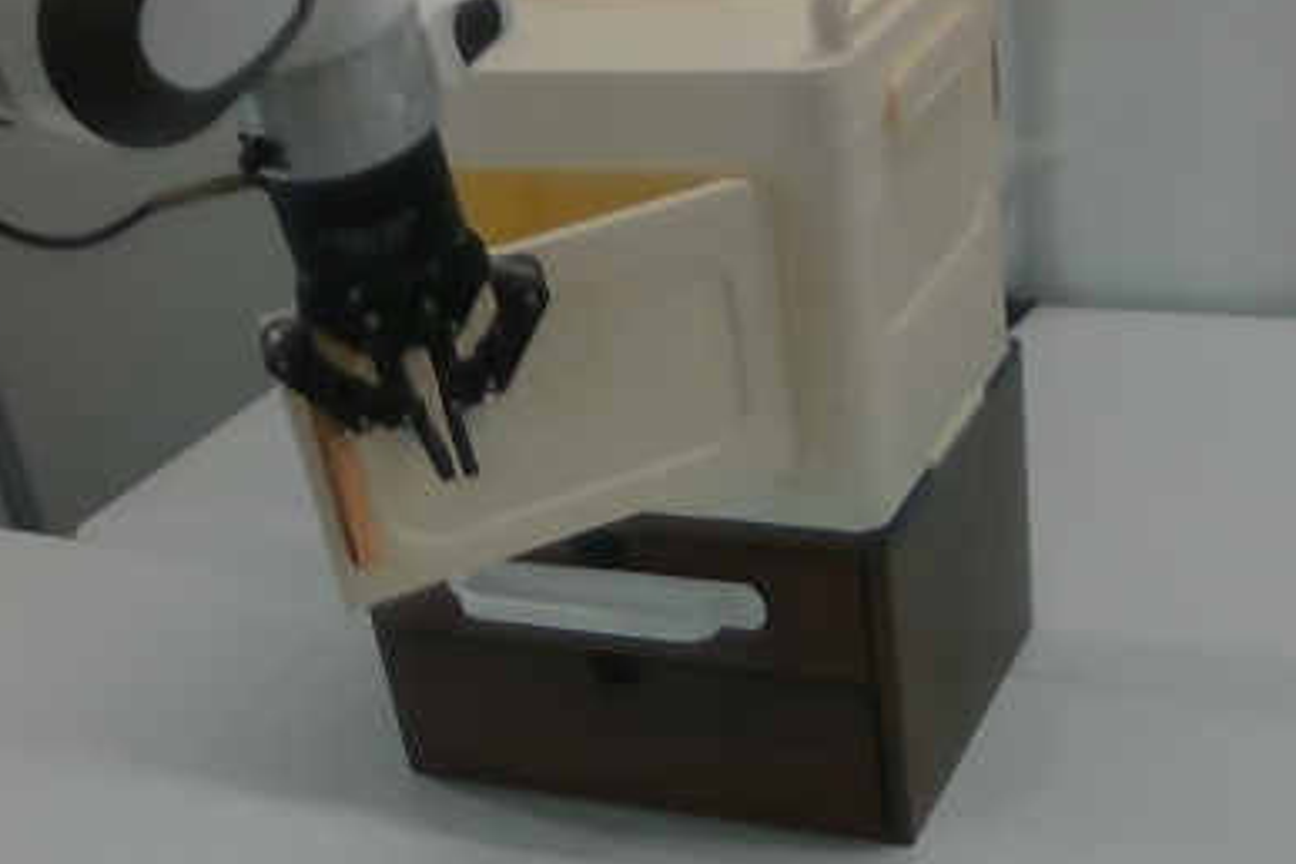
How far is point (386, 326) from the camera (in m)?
0.880
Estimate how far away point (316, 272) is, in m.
0.849
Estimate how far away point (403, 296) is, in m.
0.881
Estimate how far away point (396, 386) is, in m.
0.905
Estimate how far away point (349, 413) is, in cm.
91.5
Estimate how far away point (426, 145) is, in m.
0.834
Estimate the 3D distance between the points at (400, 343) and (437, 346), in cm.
1.7
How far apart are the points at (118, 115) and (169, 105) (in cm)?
1.7
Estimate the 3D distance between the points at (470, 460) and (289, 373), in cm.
9.7
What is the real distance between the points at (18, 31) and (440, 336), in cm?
25.0
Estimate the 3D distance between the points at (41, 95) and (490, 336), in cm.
26.9
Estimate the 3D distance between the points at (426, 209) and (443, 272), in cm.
4.4
